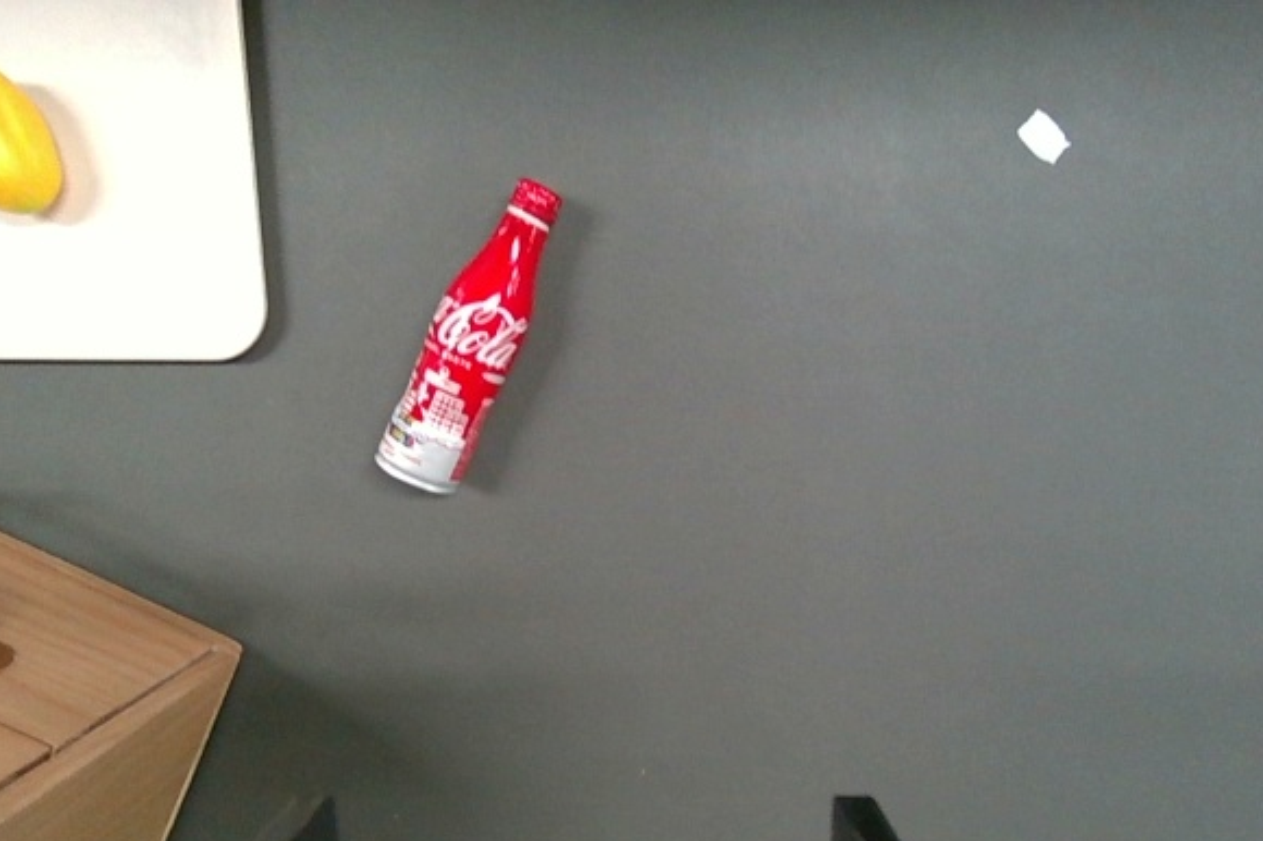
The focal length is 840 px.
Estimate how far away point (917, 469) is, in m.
0.537
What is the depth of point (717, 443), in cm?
53.6
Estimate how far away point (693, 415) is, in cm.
53.3
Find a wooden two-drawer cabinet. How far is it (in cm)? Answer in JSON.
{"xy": [31, 720], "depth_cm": 41.2}
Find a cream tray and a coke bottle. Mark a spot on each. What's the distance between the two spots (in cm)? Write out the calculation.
Cream tray: pixel (162, 262), depth: about 51.8 cm
Coke bottle: pixel (469, 351), depth: about 47.8 cm
Gap in the image plane: about 21.0 cm
Depth gap = 51.8 - 47.8 = 4.0 cm
Total distance = sqrt(gap in the image plane^2 + depth gap^2) = sqrt(21.0^2 + 4.0^2) = 21.4 cm
